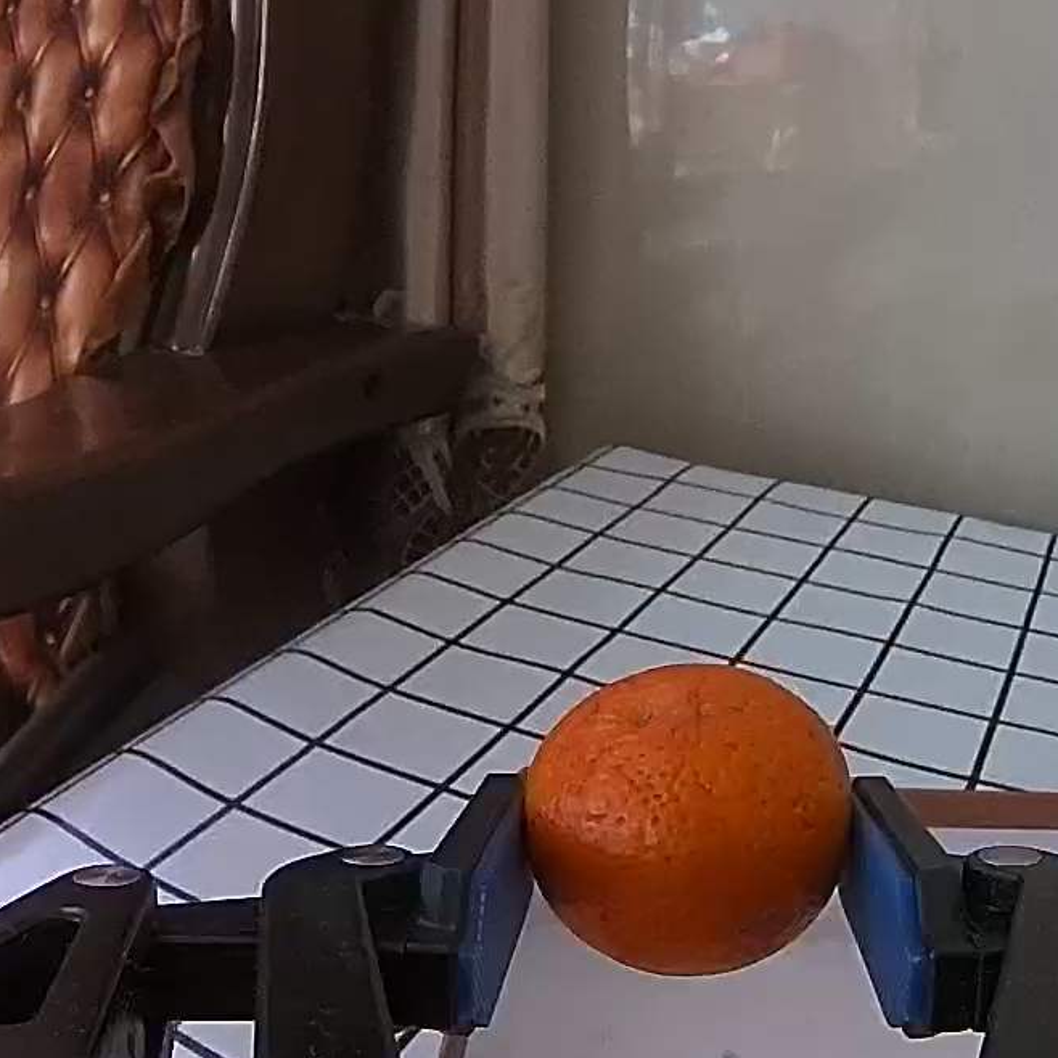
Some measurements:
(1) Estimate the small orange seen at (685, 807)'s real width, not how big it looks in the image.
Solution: Looks like 36 mm.
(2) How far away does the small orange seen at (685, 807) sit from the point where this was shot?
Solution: The small orange seen at (685, 807) sits about 125 mm away.
